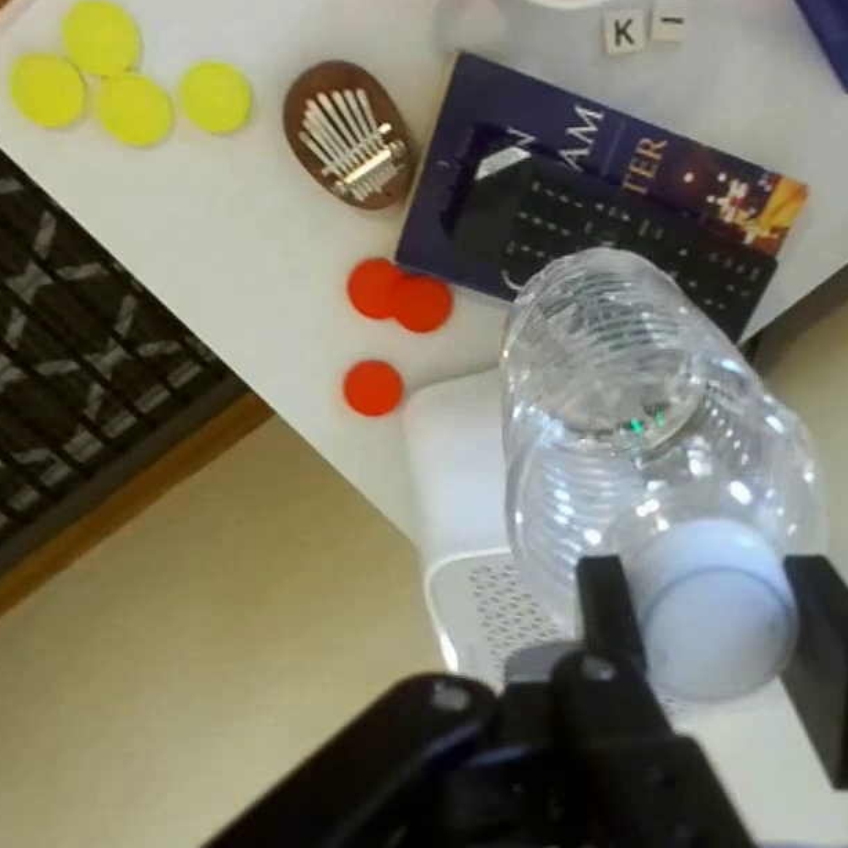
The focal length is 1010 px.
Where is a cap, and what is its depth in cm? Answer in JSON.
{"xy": [707, 582], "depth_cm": 15.9}
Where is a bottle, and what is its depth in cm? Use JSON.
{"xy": [665, 475], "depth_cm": 19.2}
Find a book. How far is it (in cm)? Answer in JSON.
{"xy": [504, 109], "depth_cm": 47.5}
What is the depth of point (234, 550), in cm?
103.0
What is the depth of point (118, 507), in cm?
131.8
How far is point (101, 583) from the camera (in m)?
1.192
